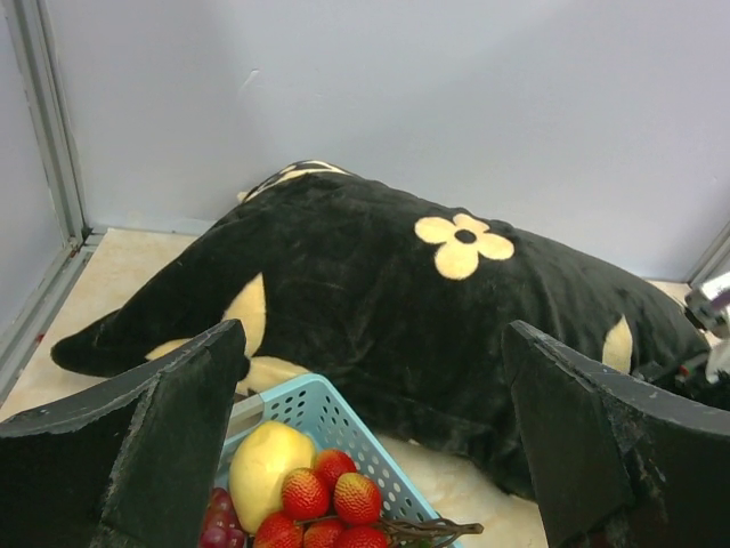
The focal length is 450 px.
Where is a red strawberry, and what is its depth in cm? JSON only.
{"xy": [358, 499], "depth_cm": 33.1}
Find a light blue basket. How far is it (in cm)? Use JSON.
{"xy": [308, 404], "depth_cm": 44.6}
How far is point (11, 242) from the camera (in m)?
0.547
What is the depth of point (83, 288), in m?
0.583
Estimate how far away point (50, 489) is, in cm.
6.2
